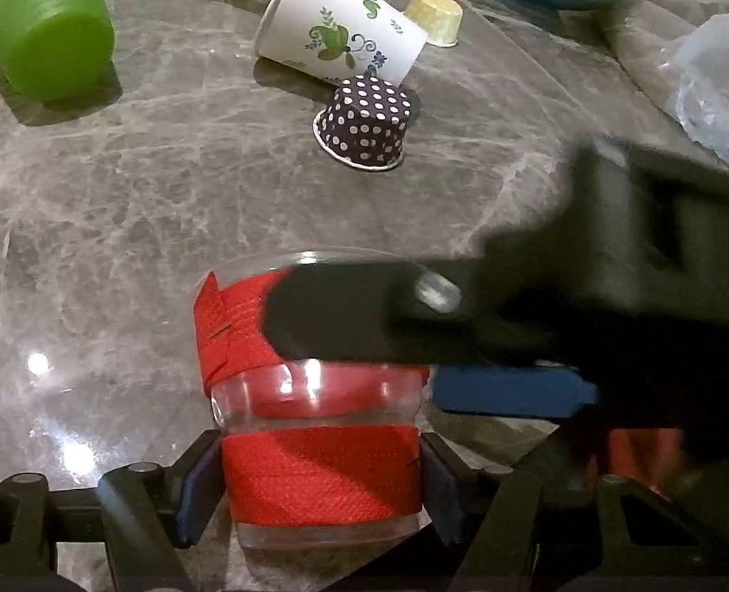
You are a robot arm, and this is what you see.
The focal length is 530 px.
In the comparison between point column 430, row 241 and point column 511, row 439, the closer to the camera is point column 511, row 439.
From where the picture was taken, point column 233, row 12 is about 313 mm away.
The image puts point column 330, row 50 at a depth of 258 mm.
